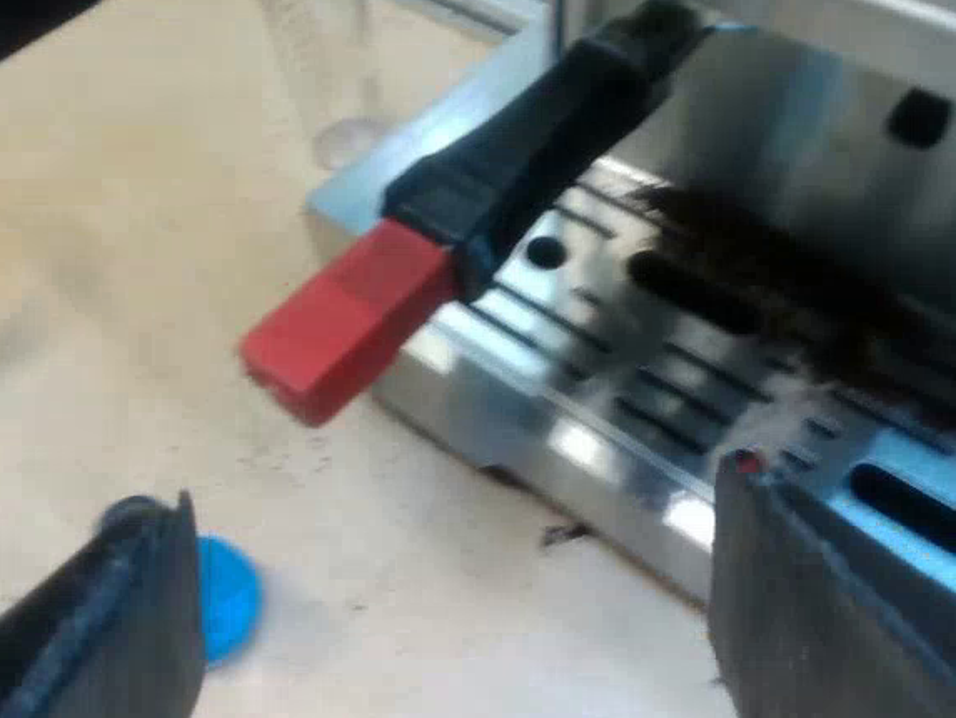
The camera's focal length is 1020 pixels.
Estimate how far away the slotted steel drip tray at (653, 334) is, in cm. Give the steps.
True span: about 13.6 cm
Edge pixels: (602, 534), (782, 238)
Apparent span = sqrt((782 - 602)^2 + (534 - 238)^2) = 346 px
Depth = focal length * true span / apparent span = 1020 * 13.6 / 346 = 40.1 cm
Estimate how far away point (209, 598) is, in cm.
37.0
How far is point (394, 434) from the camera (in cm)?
43.2
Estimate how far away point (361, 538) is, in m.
0.403
